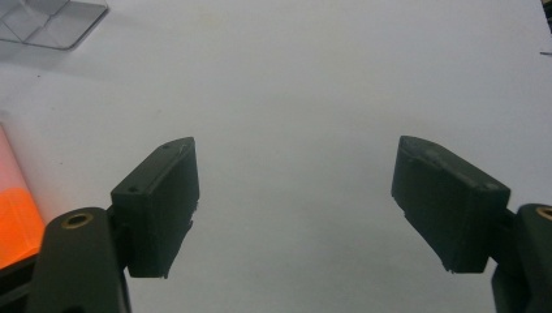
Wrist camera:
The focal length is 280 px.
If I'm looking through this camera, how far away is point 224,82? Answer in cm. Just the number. 19.0
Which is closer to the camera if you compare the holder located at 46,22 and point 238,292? point 238,292
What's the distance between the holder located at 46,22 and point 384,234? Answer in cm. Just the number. 29.8
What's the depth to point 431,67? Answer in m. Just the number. 0.187
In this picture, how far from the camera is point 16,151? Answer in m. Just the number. 0.169
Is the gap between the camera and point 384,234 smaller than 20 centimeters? Yes
